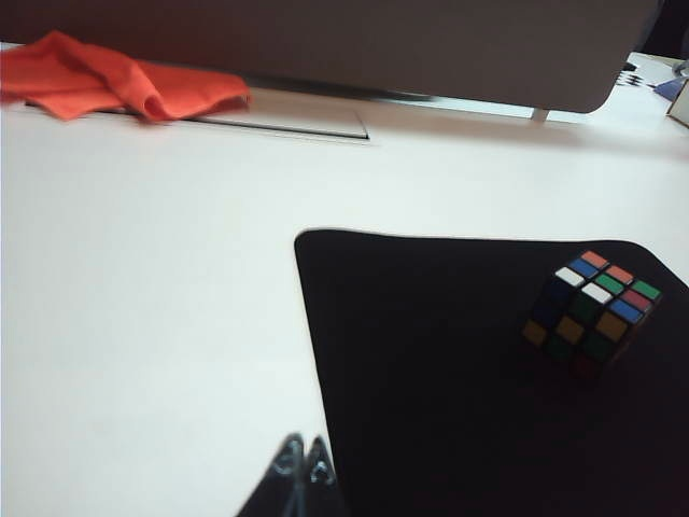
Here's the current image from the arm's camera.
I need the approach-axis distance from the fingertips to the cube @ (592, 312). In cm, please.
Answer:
About 19.6 centimeters.
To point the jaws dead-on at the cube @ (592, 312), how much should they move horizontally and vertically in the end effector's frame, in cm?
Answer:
The gripper should go 16.1 centimeters to the right and 10.3 centimeters down.
